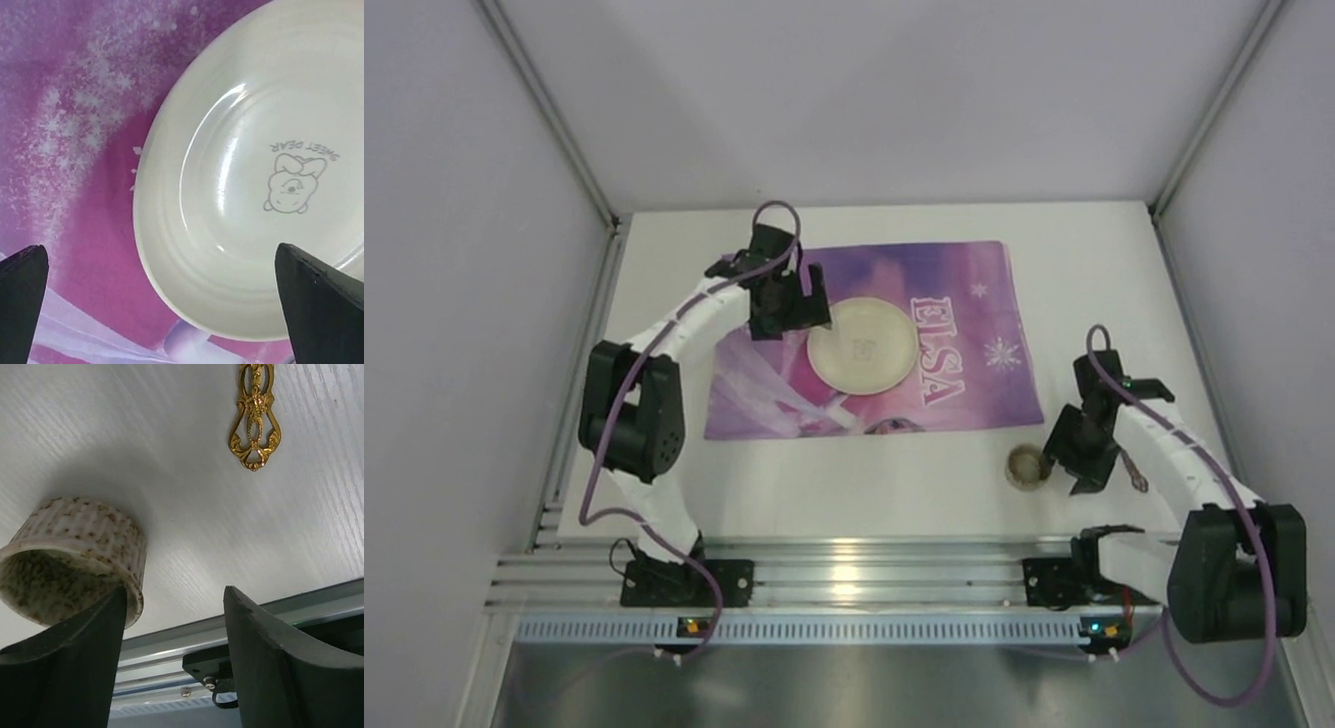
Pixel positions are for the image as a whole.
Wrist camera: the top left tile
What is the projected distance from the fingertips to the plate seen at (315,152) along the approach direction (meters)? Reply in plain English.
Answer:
The remaining forward travel before the fingers are even with the plate seen at (315,152) is 0.085 meters.
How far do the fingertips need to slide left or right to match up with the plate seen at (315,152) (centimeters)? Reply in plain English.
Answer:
Lining my fingers up with the plate seen at (315,152) takes a sideways move of 8.7 centimeters to the right.
